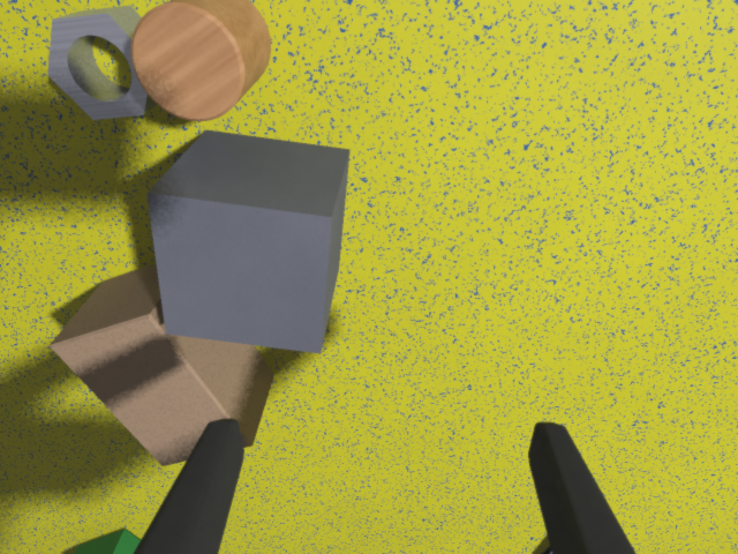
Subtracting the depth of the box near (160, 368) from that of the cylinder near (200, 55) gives -0.048 meters.
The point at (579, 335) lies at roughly 0.200 meters from the camera.
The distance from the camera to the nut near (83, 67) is 0.152 meters.
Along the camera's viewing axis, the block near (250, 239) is 0.135 meters out.
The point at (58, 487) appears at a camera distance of 0.278 meters.
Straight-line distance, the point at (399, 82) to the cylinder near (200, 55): 0.056 meters.
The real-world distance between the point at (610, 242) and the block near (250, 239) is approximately 0.117 meters.
